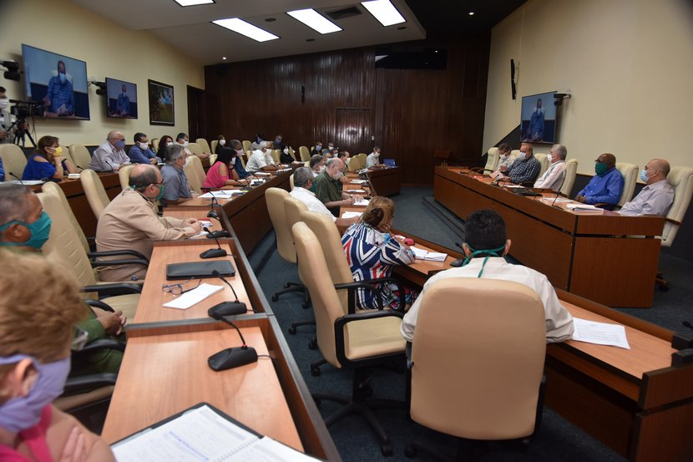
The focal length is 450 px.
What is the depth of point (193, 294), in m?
1.82
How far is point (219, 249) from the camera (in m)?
2.37
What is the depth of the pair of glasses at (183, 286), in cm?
191.4
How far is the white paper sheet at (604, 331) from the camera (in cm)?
179.7
